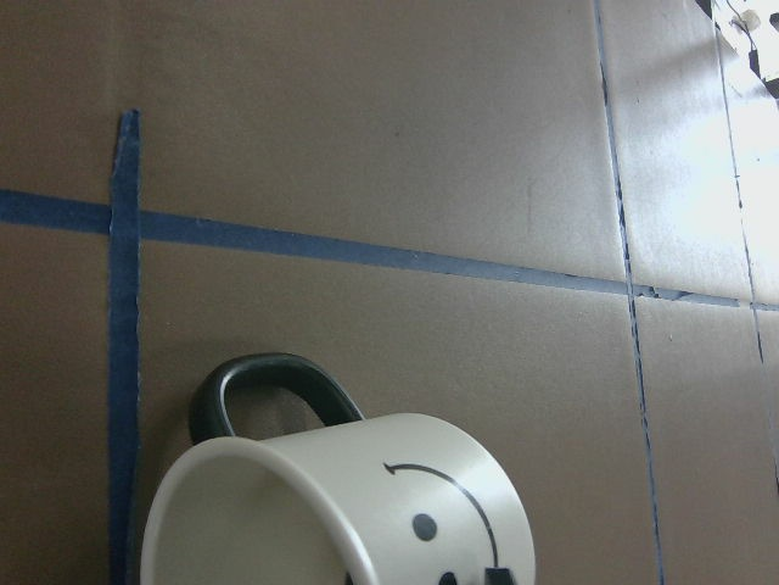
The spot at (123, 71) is 0.00 m above the work surface.
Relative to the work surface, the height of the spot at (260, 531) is 0.03 m.
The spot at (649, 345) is 0.00 m above the work surface.
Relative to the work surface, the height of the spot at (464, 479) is 0.08 m.
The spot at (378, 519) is 0.09 m above the work surface.
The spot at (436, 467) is 0.08 m above the work surface.
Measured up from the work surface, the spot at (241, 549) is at 0.03 m.
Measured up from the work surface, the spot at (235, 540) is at 0.03 m.
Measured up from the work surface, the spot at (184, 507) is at 0.03 m.
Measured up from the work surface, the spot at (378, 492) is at 0.08 m.
